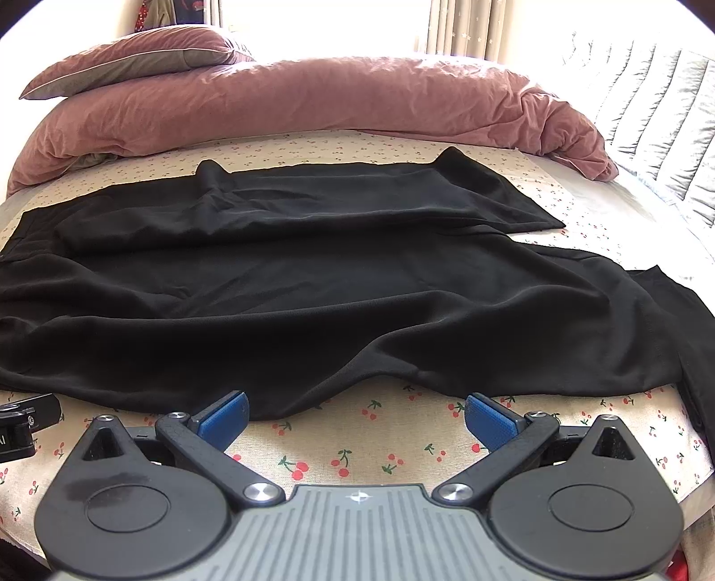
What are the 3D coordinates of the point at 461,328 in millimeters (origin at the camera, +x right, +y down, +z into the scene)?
(71, 8, 228)

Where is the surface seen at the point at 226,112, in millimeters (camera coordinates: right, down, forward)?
(-264, -400, 525)

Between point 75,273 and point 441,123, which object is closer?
point 75,273

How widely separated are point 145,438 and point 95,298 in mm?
263

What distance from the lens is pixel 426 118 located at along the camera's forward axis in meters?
0.62

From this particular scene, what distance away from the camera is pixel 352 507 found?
0.171 ft

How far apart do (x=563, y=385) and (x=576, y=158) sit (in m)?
0.74

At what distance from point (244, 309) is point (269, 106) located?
0.50 m

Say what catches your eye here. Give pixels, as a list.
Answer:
- grey quilted cover (661,116)

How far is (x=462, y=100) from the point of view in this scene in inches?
23.94

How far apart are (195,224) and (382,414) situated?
273 mm

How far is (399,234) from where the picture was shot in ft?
1.12

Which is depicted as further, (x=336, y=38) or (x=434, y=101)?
(x=336, y=38)

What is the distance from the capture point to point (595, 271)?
31.5 centimetres

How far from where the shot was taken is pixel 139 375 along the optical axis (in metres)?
0.20

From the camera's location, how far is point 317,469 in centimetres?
17.9

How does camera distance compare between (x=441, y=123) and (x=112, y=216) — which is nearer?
(x=112, y=216)

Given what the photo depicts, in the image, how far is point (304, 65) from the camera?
52.8 centimetres
